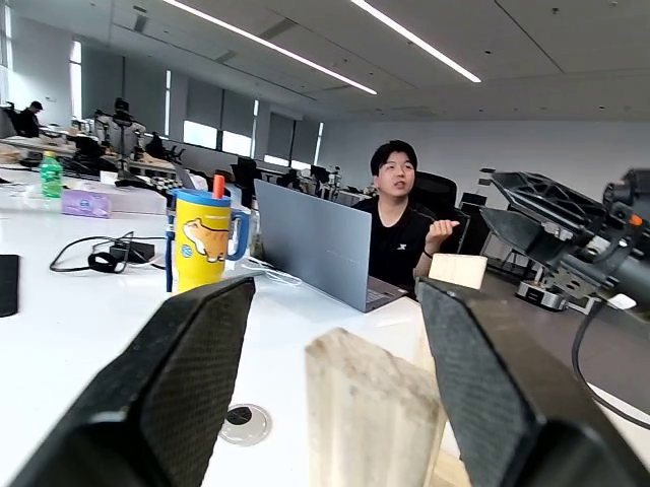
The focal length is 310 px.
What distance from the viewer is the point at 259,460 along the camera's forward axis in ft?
0.988

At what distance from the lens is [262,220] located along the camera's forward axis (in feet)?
2.571

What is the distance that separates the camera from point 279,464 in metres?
0.302

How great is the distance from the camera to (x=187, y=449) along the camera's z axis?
0.201 feet

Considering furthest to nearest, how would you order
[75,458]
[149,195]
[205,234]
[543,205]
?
[149,195] → [205,234] → [543,205] → [75,458]

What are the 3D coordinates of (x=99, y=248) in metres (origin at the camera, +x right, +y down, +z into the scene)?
(-0.538, -0.040, 0.714)

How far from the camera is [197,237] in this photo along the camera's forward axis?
493mm

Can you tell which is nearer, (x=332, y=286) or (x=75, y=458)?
(x=75, y=458)

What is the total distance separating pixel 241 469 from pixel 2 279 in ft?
1.802

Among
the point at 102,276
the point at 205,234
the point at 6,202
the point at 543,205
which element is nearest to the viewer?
the point at 543,205

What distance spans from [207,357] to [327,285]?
2.178ft

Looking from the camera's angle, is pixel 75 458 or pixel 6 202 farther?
pixel 6 202

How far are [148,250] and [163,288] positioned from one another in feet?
0.621

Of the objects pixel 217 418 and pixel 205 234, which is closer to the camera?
pixel 217 418

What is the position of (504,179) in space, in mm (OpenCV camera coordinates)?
(132, -66, 236)

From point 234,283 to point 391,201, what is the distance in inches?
46.94

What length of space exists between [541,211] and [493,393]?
20.4 centimetres

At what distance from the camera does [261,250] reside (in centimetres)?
84.5

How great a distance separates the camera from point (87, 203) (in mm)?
940

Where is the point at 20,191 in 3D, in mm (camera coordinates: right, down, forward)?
(-1028, -246, 1009)

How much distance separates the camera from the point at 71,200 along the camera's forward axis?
920 mm

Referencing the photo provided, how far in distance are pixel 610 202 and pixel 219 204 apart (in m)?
0.469

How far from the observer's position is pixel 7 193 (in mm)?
968
